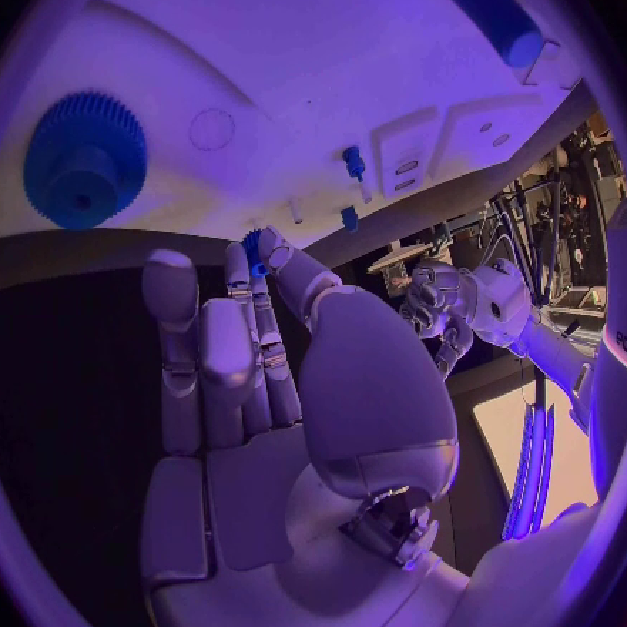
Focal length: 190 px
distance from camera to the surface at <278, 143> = 97 mm.
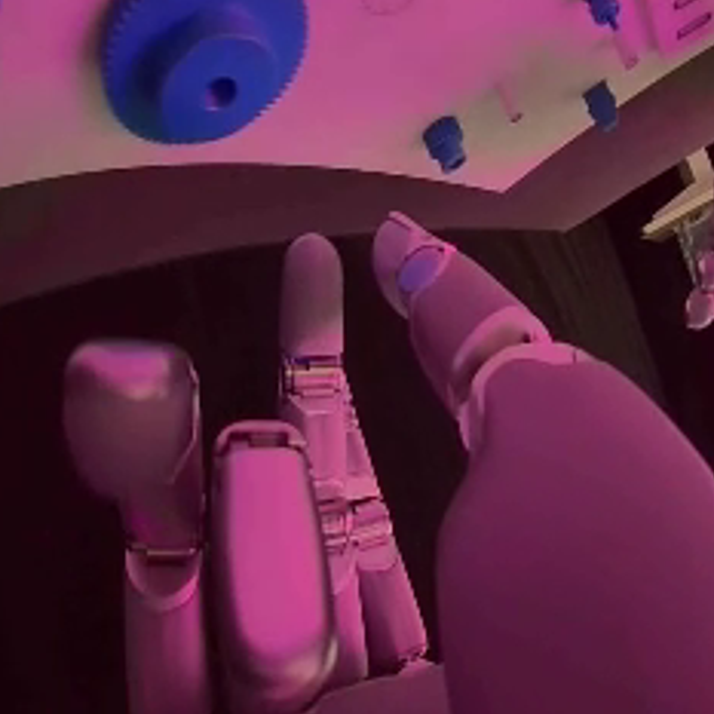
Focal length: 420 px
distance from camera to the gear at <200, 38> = 94 mm.
